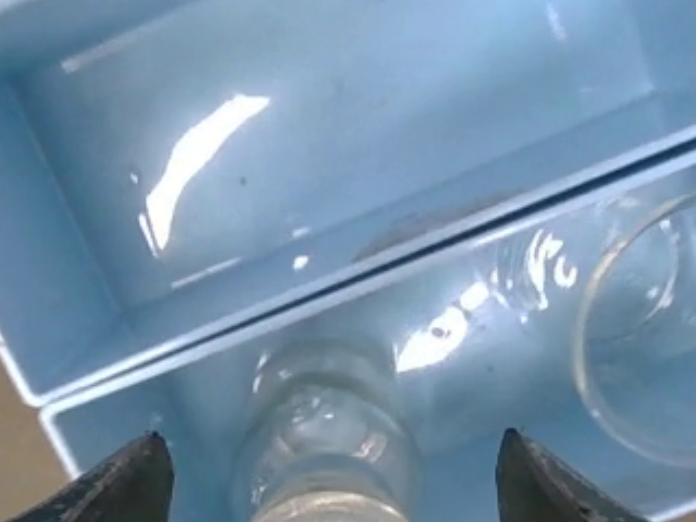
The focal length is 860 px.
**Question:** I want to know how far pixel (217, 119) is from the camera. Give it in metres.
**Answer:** 0.234 metres

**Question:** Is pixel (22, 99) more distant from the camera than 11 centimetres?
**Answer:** yep

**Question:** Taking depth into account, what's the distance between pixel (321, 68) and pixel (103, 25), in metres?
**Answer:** 0.056 metres

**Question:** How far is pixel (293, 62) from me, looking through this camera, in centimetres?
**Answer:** 23.2 centimetres

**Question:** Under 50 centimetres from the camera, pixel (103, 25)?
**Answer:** yep

